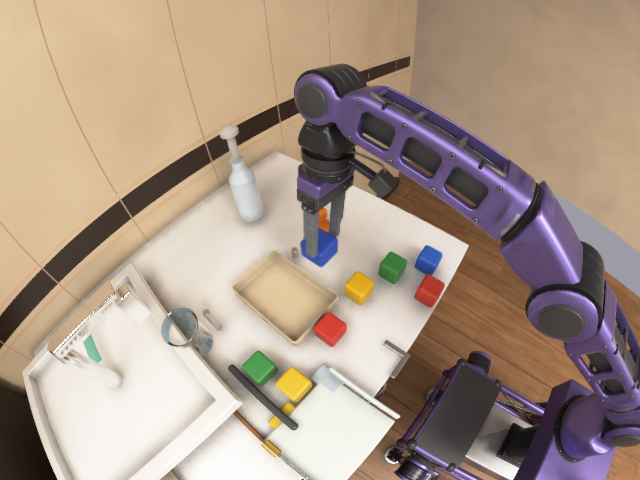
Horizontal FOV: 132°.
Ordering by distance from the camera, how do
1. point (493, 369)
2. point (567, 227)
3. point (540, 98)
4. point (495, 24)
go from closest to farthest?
1. point (567, 227)
2. point (493, 369)
3. point (495, 24)
4. point (540, 98)

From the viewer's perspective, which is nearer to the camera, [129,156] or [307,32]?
[129,156]

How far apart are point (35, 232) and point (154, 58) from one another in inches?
20.37

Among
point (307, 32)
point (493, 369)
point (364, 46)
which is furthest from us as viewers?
point (493, 369)

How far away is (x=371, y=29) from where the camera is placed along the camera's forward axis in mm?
1018

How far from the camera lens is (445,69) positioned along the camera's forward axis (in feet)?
7.112

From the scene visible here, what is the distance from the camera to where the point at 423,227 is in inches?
28.37

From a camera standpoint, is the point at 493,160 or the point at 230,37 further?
the point at 230,37

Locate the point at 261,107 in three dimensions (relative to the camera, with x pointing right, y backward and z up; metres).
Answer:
(-0.194, -0.840, 0.440)

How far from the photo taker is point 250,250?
0.700m

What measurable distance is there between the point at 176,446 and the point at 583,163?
3205mm

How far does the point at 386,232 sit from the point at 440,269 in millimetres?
172

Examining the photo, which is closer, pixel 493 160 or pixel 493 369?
pixel 493 160

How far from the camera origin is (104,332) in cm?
51.1

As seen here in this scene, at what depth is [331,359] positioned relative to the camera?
0.512m

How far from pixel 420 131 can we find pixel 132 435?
2.234 ft

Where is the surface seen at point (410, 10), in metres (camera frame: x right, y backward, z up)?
(0.514, -1.144, 1.303)

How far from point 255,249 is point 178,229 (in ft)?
0.901

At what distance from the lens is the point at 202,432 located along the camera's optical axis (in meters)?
0.363

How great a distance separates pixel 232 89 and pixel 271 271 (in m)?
0.546

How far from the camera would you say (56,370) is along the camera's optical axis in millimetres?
428

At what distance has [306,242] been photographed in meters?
0.436

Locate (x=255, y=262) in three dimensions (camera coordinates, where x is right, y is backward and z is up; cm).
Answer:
(-15.9, -67.5, -5.6)
